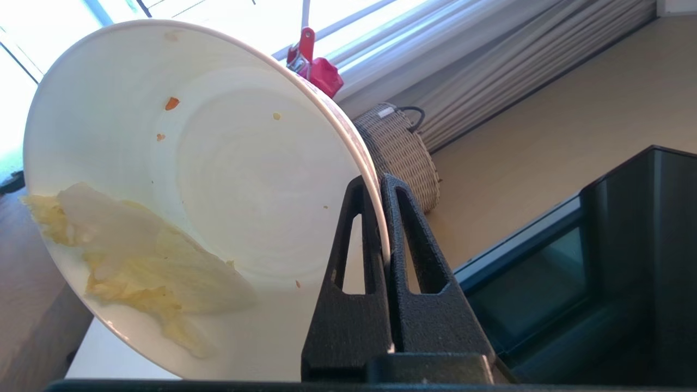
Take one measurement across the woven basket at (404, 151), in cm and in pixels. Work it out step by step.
True span ≈ 39.7 cm
Opposite edges: (381, 102), (432, 209)
Span in pixels = √((432 − 381)² + (209 − 102)²) = 119 px
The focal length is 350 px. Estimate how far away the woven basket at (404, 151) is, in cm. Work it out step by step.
Depth = focal length × true span / span in pixels = 350 × 39.7 / 119 = 116.8 cm
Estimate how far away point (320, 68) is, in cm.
97.2
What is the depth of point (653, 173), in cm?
85.7
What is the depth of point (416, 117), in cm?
118.0
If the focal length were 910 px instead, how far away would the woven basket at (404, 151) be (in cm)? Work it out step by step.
Depth = focal length × true span / span in pixels = 910 × 39.7 / 119 = 303.6 cm
